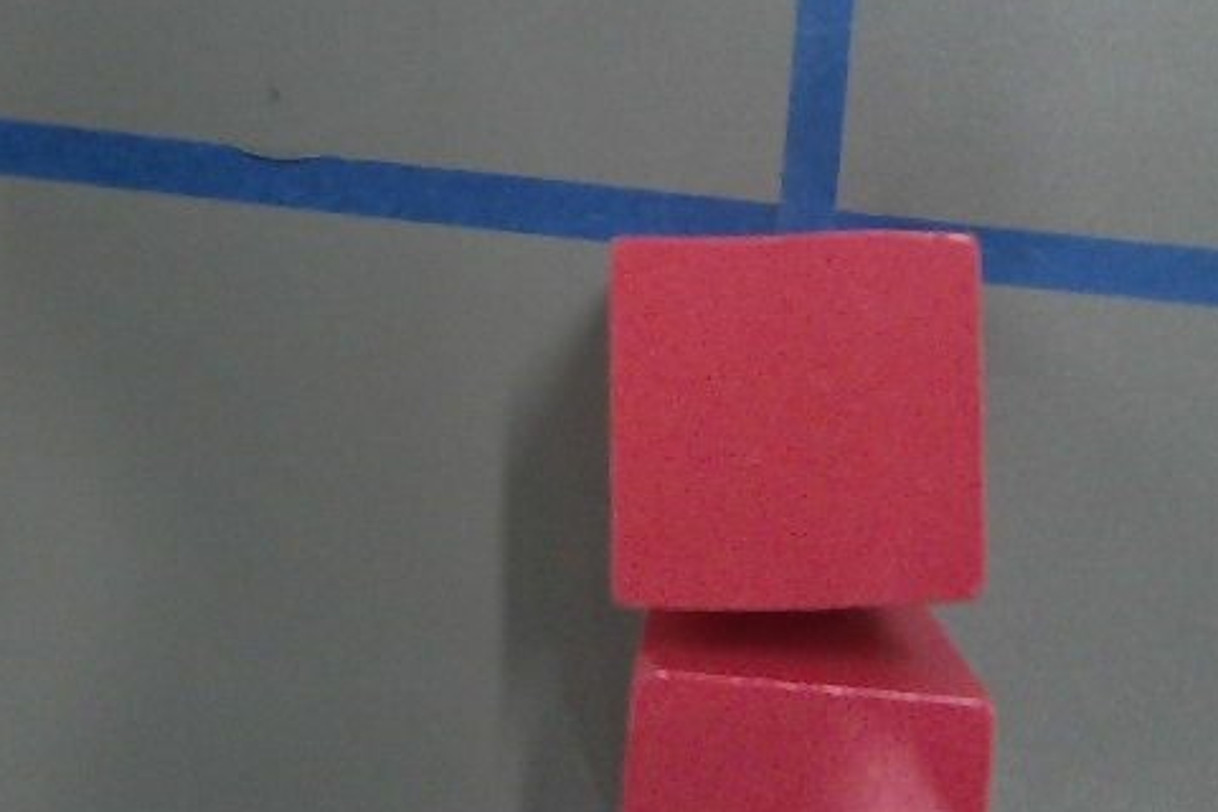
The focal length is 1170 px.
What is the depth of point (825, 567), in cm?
16.6
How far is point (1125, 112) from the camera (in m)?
0.220
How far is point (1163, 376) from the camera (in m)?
0.218
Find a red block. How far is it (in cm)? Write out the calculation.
Pixel: (798, 374)
Edge pixels: (792, 236), (800, 606)
Size in the image = sqrt((800 - 792)**2 + (606 - 236)**2) = 370 px
Real size ~ 5.3 cm
Depth = focal length * real size / size in the image = 1170 * 5.3 / 370 = 16.8 cm
